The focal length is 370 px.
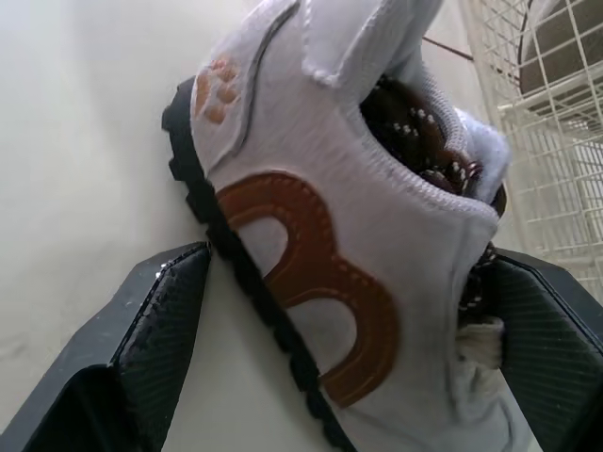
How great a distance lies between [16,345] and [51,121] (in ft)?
0.168

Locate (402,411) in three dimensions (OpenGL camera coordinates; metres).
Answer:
(0.023, -0.045, -0.089)

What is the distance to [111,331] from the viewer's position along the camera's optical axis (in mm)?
62

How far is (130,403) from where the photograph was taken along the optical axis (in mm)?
60

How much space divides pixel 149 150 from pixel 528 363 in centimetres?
10.3

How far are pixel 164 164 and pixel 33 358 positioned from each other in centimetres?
5.4

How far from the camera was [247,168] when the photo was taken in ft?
0.283

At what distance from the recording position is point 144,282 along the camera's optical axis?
0.244 ft

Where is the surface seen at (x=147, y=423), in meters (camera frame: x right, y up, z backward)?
(-0.028, -0.035, -0.064)

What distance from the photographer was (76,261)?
0.083 metres

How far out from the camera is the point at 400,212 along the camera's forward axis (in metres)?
0.073

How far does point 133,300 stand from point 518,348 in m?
0.078

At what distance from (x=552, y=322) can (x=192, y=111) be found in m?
0.090

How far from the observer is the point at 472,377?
0.284 feet

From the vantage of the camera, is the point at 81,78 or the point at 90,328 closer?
the point at 90,328

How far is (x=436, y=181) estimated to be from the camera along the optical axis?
8.1 centimetres

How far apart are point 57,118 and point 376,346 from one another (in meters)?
0.092

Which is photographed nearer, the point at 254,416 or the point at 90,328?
the point at 90,328

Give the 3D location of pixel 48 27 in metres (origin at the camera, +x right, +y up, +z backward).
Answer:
(-0.065, 0.049, -0.094)

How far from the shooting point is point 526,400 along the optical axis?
0.076 m
